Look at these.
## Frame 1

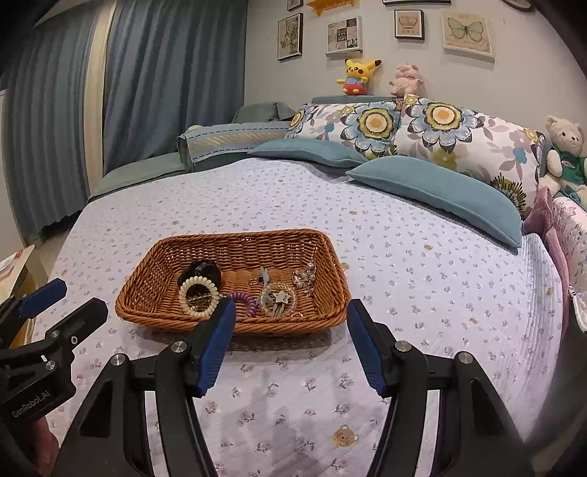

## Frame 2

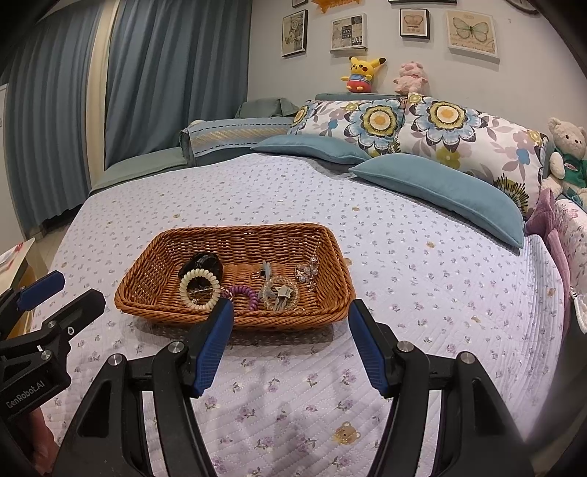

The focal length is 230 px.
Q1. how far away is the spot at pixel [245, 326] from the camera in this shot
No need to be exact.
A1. About 20 centimetres.

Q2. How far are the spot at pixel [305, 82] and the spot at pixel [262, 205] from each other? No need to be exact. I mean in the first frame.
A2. Roughly 142 centimetres.

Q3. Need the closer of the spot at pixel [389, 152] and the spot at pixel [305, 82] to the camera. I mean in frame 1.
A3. The nearer one is the spot at pixel [389, 152].

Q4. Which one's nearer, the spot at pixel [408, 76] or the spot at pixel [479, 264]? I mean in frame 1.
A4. The nearer one is the spot at pixel [479, 264].

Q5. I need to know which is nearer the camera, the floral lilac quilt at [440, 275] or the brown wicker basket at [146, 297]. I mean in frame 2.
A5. The brown wicker basket is the nearer one.

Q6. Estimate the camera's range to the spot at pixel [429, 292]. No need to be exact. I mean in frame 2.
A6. Roughly 32 centimetres from the viewpoint.

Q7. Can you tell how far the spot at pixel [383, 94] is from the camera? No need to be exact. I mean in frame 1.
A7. The camera is 103 centimetres from the spot at pixel [383, 94].

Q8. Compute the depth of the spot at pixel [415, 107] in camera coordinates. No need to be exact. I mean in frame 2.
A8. Roughly 74 centimetres.

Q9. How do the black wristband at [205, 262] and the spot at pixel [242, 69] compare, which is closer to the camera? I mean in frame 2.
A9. the black wristband at [205, 262]

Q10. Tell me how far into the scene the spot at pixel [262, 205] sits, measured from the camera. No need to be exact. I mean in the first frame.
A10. The depth is 64 centimetres.

